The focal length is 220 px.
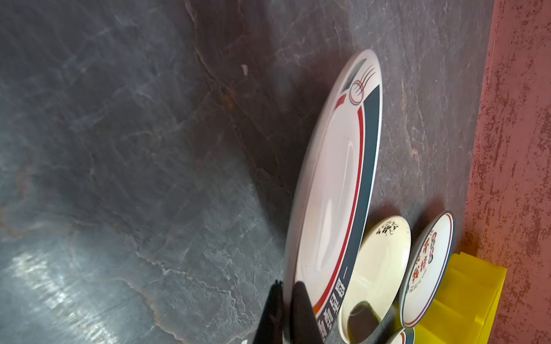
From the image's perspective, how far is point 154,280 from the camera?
12.8 cm

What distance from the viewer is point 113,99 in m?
0.100

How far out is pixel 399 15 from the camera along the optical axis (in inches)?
8.14

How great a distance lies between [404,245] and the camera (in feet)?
0.984

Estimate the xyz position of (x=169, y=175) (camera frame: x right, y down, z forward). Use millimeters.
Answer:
(-55, 2, 119)

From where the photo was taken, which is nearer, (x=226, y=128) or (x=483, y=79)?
(x=226, y=128)

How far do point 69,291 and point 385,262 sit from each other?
31.7cm

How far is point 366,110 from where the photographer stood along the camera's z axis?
0.161 m

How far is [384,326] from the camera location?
36.2 cm

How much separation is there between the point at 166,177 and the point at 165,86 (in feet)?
0.139

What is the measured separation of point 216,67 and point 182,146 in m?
0.044

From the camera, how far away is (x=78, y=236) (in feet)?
0.342

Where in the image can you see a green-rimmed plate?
(336,184)

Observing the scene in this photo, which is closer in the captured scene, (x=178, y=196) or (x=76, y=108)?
(x=76, y=108)

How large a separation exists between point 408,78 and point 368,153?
12.4 cm

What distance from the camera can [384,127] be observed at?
0.232 m

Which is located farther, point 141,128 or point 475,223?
point 475,223

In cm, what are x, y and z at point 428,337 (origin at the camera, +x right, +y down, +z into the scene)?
(29.9, 30.1, 42.2)
